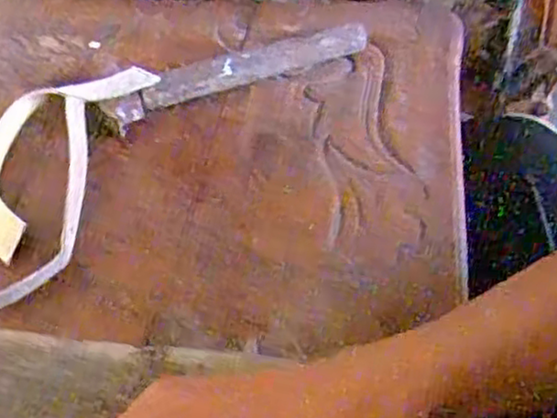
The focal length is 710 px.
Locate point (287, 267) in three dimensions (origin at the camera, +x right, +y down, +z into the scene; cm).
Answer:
(0.5, 3.6, 44.4)

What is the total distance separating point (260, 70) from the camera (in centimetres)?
54.8

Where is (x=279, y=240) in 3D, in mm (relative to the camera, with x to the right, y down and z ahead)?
(1, 20, 460)

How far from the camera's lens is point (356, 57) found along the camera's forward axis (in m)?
0.562

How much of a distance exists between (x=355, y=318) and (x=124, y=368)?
136 mm

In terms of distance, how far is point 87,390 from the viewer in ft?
1.195

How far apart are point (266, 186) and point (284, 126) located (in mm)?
57

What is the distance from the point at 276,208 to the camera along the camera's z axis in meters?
0.478

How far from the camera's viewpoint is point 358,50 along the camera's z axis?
563mm

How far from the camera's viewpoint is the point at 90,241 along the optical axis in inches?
17.56

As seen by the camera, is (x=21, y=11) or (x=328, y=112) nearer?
(x=328, y=112)

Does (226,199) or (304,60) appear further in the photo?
(304,60)

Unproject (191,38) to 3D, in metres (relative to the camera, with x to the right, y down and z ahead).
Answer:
(-0.073, -0.144, 0.600)

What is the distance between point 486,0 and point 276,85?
20.8cm

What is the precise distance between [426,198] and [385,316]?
93mm

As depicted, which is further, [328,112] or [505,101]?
[505,101]

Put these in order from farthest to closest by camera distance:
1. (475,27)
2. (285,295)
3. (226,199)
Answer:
(475,27) > (226,199) > (285,295)

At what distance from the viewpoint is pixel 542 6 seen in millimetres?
614

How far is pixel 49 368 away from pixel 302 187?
8.09 inches

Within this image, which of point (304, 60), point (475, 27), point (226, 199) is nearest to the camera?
point (226, 199)

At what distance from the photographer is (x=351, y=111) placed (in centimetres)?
52.9

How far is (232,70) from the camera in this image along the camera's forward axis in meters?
0.542

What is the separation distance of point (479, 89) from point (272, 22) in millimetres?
204
